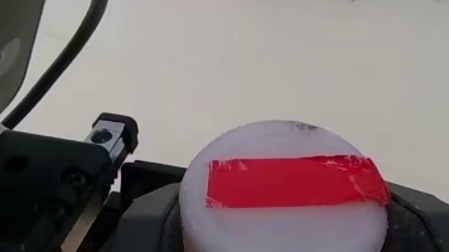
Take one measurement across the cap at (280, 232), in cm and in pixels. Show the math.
True size ~ 3.5 cm
Opposite edges: (183, 232), (385, 232)
Size in pixels = 385 - 183 = 202 px
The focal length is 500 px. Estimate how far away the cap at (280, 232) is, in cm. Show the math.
Depth = focal length * true size / size in pixels = 500 * 3.5 / 202 = 8.7 cm
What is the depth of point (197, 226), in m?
0.086
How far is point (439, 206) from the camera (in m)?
0.082
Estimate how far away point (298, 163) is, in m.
0.093
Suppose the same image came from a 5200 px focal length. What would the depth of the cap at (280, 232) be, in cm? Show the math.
Depth = focal length * true size / size in pixels = 5200 * 3.5 / 202 = 90.1 cm
